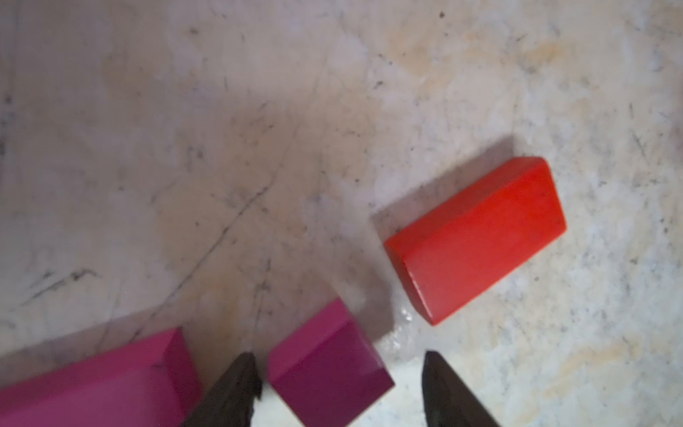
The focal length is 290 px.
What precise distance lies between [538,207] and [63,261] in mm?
150

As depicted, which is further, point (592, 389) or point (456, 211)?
point (592, 389)

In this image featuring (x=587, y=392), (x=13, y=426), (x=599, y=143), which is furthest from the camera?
(x=587, y=392)

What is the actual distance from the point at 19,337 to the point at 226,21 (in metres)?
0.103

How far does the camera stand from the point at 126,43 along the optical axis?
7.6 centimetres

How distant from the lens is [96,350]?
8.7 centimetres

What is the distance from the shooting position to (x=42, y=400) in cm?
7.4

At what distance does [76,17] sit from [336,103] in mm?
72

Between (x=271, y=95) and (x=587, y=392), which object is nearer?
(x=271, y=95)

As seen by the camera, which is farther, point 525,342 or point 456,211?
point 525,342

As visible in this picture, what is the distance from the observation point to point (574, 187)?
0.121m

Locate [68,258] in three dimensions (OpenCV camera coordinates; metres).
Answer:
(-0.078, 0.012, 0.081)

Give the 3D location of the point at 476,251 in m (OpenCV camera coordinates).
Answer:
(0.046, 0.012, 0.099)

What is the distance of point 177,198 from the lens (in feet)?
0.280

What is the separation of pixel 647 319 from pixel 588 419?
0.176 feet

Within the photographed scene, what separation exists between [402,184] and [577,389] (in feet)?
0.426

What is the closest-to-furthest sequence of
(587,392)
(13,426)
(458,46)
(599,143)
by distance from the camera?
1. (13,426)
2. (458,46)
3. (599,143)
4. (587,392)

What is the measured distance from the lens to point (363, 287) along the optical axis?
10.5 cm

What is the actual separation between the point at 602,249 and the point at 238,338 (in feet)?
0.507

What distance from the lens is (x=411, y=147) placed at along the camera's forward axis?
0.101 metres

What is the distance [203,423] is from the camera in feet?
0.217

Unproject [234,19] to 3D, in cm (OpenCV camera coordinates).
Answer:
(-3.1, -5.3, 8.2)

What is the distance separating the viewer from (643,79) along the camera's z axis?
0.121 meters
